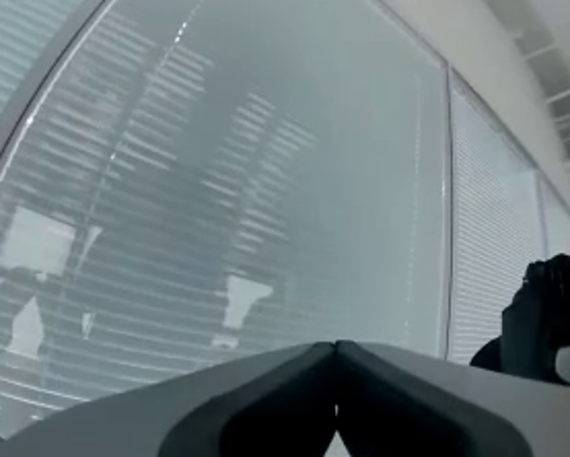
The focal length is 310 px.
1. How much more distant than pixel (268, 268) is pixel (334, 180)? Round it.
12 centimeters
2. How much more distant than pixel (198, 260) is pixel (309, 58)? Round it.
20 centimeters
3. How much more distant than pixel (177, 196) is pixel (562, 153)? Round it.
165 centimeters
